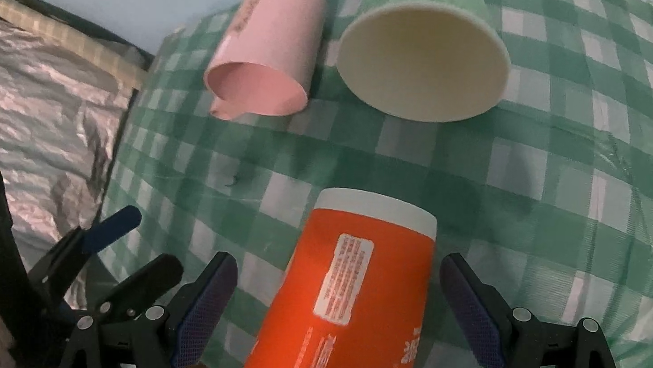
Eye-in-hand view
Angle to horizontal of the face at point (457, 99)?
67°.
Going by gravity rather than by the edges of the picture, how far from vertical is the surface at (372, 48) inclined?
2°.
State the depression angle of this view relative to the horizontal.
61°.
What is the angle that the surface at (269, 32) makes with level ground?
44°.
